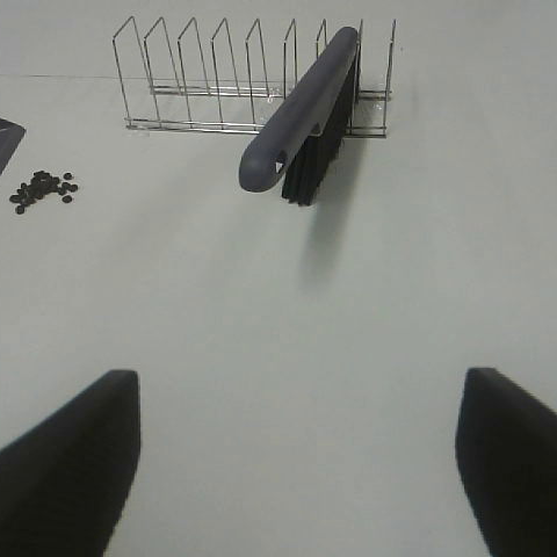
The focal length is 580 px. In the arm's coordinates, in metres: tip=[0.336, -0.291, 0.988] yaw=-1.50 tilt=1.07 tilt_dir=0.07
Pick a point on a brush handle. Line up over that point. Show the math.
Brush handle: pixel (302, 115)
Going straight down, the gripper lands: below the picture
Gap right in the picture ≈ 0.011 m
Gap up in the picture ≈ 0.329 m
Picture right, in the arm's axes = (cos(yaw), sin(yaw)) = (cos(-1.50), sin(-1.50)) = (0.071, -0.997)
Picture up, in the arm's axes = (-sin(yaw), cos(yaw)) = (0.997, 0.071)
Move = gap right × picture right + gap up × picture up = 0.011 × (0.071, -0.997) + 0.329 × (0.997, 0.071) = (0.329, 0.012) m
Target = tip + move = (0.336, -0.291) + (0.329, 0.012) = (0.665, -0.279) m
Length of the move = √(0.329² + 0.012²) = 0.329 m
Lined up before moving (within 0.02 m)? 0.329 ≥ 0.02, so no
